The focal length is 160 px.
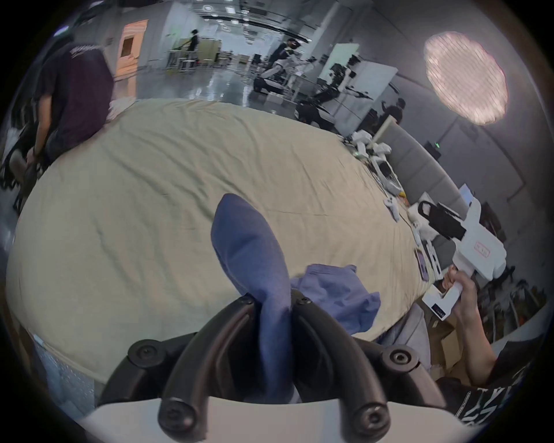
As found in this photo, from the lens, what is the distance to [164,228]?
0.269m

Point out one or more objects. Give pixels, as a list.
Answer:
- shirt [255,254]

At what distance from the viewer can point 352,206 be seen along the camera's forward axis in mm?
552

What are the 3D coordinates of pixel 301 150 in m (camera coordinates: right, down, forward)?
(0.102, -0.308, 0.655)

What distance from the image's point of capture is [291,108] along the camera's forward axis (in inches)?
115.20

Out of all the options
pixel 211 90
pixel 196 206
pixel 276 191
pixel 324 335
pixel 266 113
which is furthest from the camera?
pixel 211 90

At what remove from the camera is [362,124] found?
2.291 metres

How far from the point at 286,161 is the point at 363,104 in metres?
2.864

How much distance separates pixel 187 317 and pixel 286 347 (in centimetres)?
21.2

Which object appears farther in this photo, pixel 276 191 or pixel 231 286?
pixel 276 191

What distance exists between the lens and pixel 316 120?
7.469 feet

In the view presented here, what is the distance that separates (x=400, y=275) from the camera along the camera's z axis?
0.450m

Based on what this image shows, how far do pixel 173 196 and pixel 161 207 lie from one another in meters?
0.040

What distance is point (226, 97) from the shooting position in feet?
7.528

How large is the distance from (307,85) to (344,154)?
12.240ft

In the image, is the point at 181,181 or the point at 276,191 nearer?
the point at 181,181

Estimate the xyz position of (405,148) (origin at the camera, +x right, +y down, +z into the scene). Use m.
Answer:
(0.927, -0.529, 0.867)

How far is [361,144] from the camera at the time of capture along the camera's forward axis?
911 millimetres
